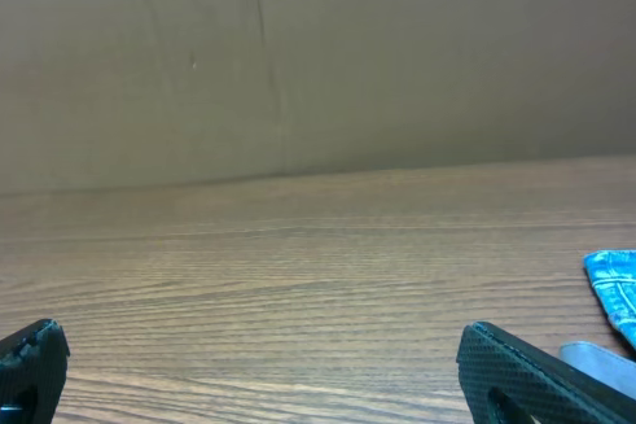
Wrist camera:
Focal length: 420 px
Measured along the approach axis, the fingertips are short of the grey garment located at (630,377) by 10.0 centimeters.
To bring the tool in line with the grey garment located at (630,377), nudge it right.
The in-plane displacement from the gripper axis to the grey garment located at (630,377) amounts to 20.8 centimeters right and 12.4 centimeters down.
